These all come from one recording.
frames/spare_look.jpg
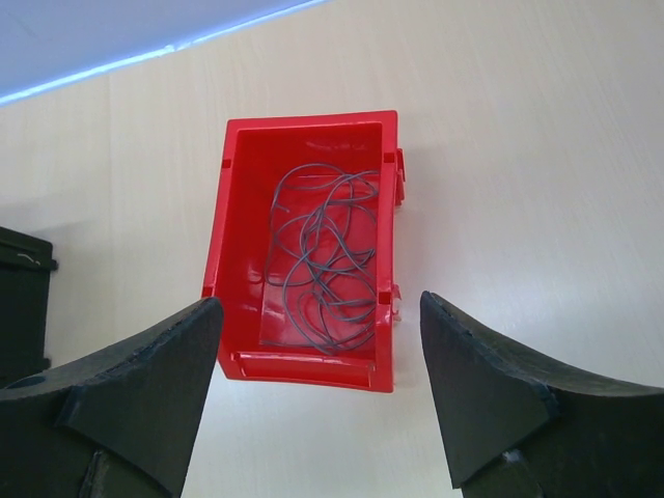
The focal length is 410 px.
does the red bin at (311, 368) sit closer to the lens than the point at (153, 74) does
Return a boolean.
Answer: True
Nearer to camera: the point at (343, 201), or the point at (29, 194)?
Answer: The point at (343, 201)
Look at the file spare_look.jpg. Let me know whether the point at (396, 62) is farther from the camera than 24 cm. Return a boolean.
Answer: True
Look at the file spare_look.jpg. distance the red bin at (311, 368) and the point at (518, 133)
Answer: 24 cm
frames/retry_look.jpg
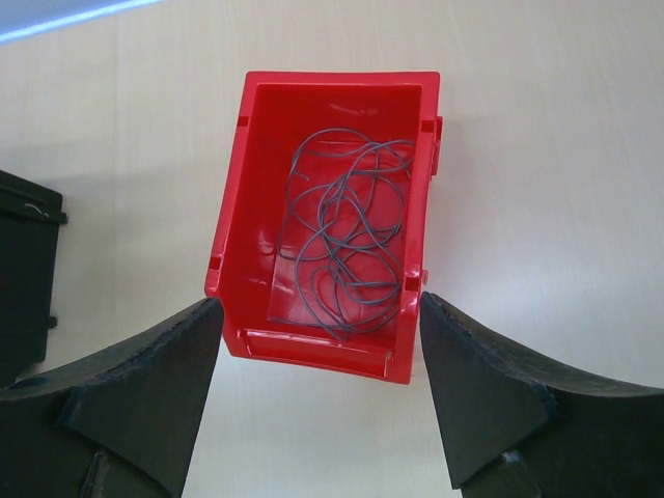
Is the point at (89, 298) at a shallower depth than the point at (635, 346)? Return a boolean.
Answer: False
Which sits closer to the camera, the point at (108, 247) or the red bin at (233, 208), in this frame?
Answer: The red bin at (233, 208)
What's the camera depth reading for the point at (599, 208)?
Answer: 27 cm
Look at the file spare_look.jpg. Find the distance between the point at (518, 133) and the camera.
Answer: 32 cm
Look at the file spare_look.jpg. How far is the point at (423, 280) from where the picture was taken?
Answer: 31 cm
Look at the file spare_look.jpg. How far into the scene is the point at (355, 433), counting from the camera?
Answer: 29 cm
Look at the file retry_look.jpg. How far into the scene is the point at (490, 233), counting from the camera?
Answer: 28 cm
